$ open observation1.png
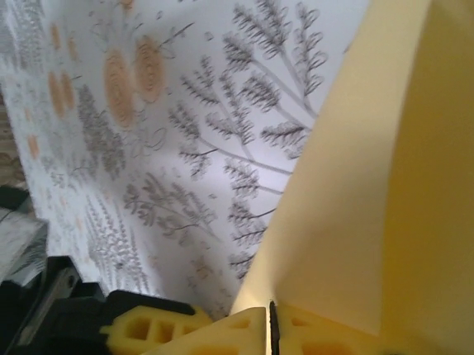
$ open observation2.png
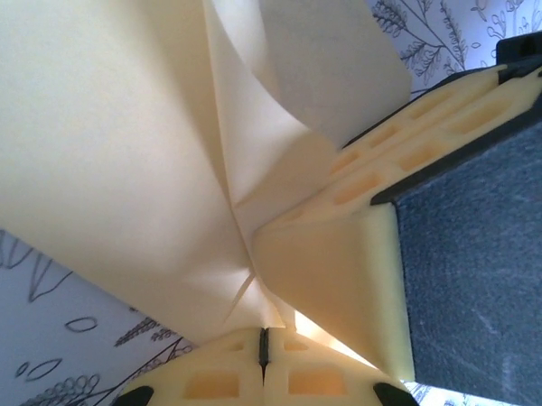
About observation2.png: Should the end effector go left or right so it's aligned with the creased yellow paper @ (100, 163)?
left

